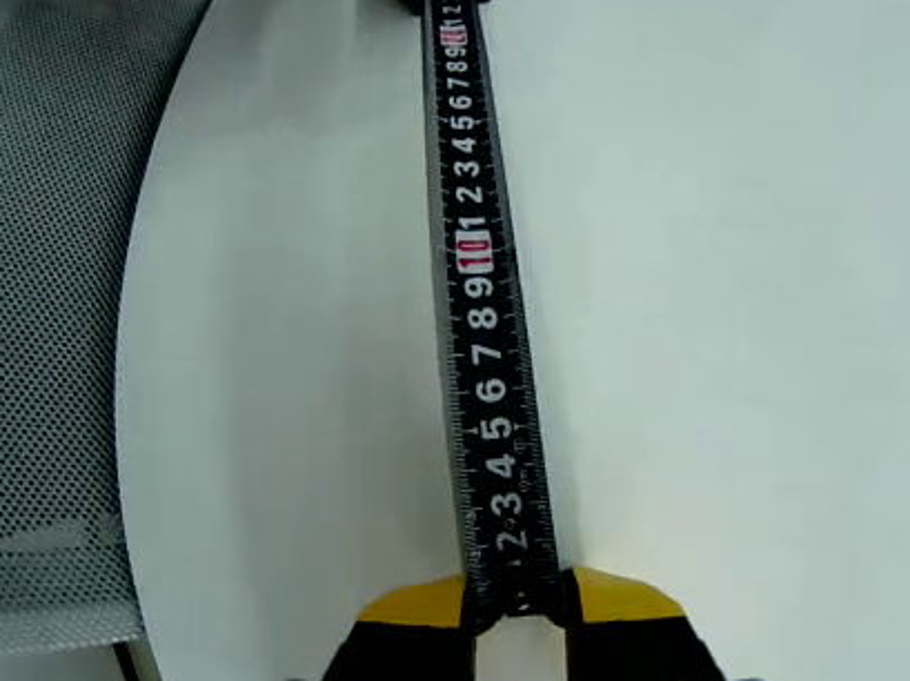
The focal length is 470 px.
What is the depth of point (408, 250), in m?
0.144
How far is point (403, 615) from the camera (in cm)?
8.3
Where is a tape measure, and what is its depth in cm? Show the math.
Pixel: (490, 403)
Edges: (438, 315), (522, 304)
Apparent size = √((522 - 438)² + (315 - 304)²) = 85 px
Actual size ≈ 2.2 cm
Depth = focal length · actual size / apparent size = 470 · 2.2 / 85 = 12.2 cm
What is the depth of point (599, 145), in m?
0.150
